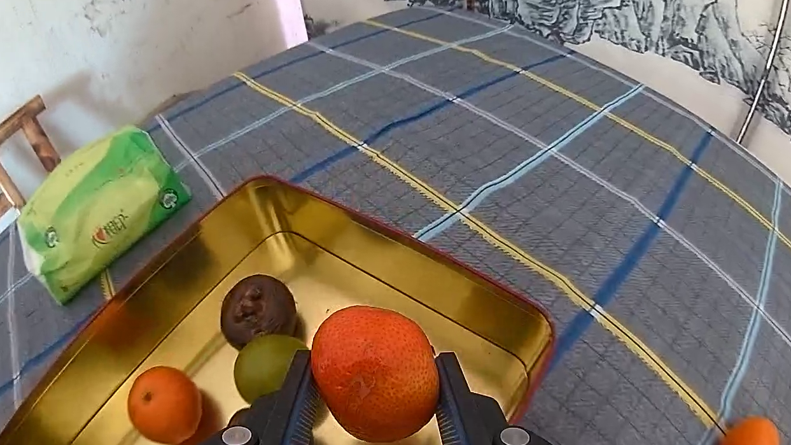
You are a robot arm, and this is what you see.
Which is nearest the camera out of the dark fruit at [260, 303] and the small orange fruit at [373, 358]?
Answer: the small orange fruit
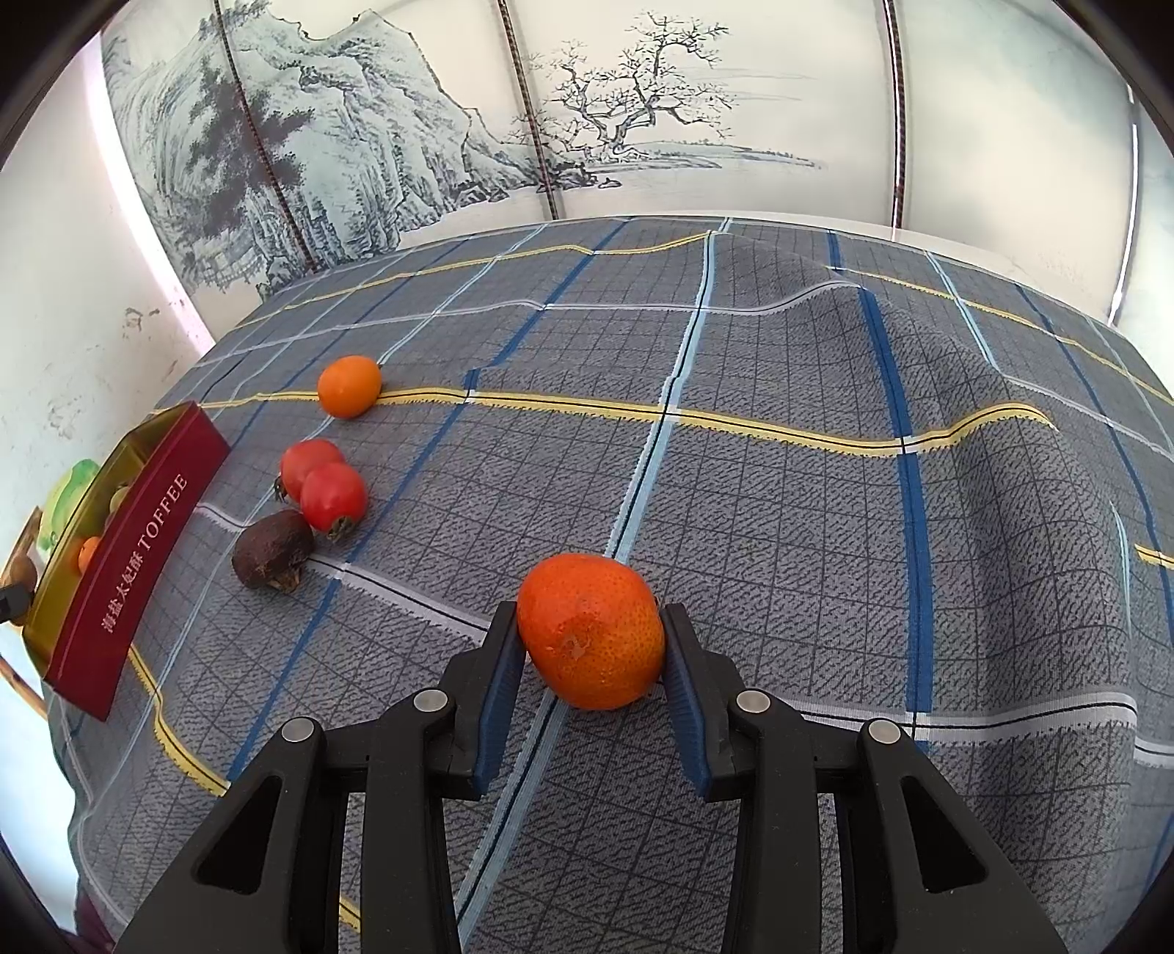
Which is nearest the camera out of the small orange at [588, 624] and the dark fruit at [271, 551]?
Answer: the small orange
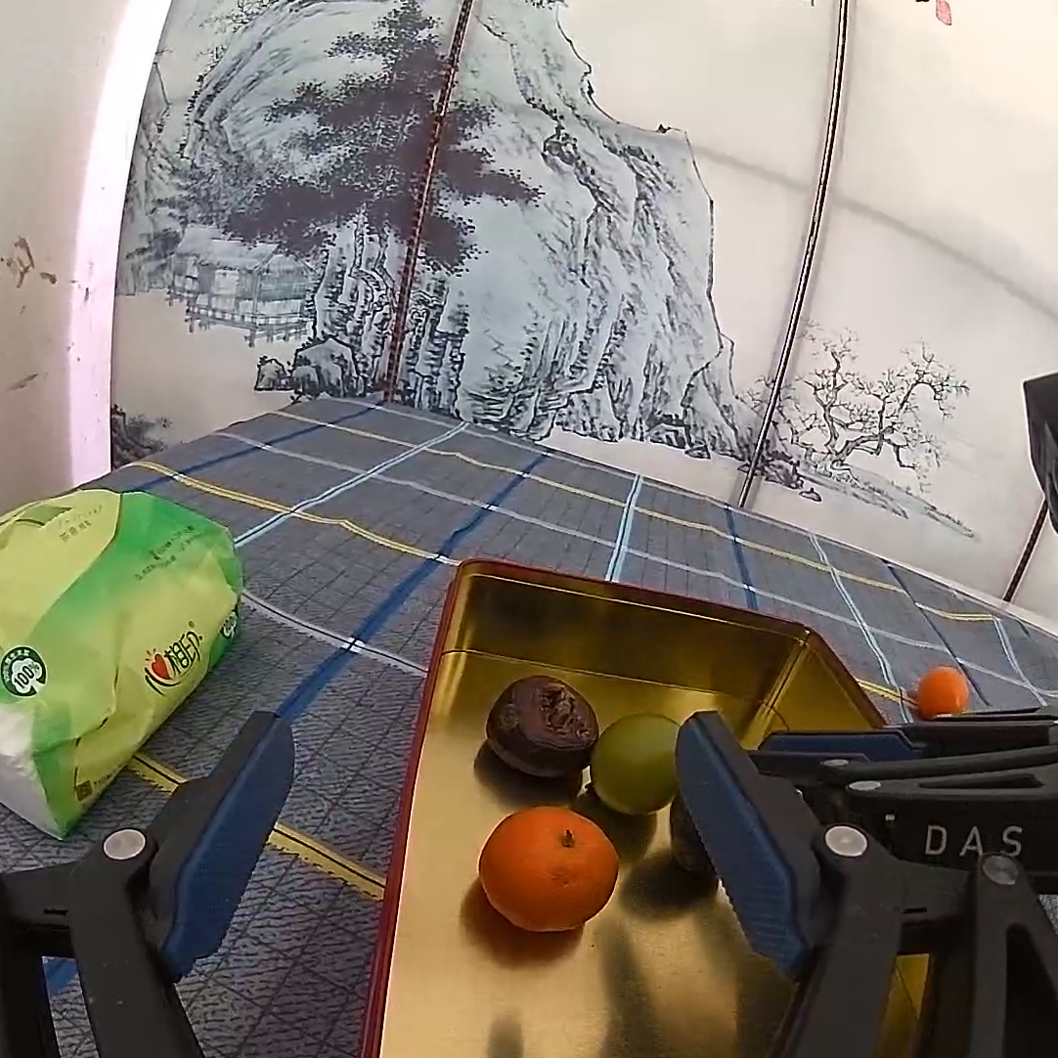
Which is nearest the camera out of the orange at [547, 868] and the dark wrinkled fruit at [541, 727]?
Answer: the orange
